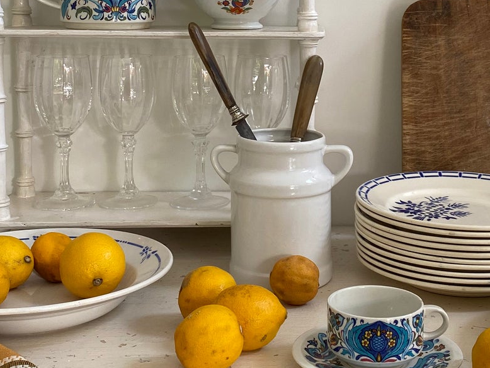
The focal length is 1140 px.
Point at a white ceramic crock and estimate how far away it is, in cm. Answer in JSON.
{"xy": [279, 201], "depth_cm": 116.2}
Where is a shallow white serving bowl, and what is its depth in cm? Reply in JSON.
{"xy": [33, 293], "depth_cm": 117.0}
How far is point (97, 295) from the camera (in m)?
1.096
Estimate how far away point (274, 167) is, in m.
1.168
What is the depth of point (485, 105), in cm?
136.5
